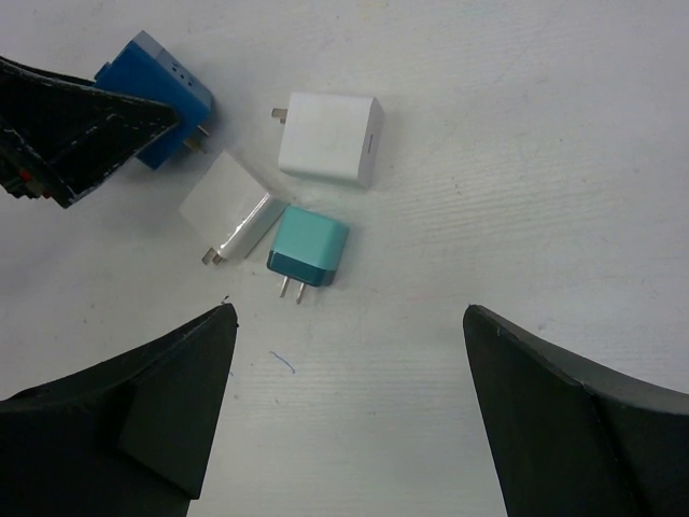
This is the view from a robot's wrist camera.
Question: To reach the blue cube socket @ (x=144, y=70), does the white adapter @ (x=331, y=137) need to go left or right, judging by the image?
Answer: Left.

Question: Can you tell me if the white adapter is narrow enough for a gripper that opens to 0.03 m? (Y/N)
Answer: N.

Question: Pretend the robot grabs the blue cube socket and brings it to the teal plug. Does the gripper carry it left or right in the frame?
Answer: Right.

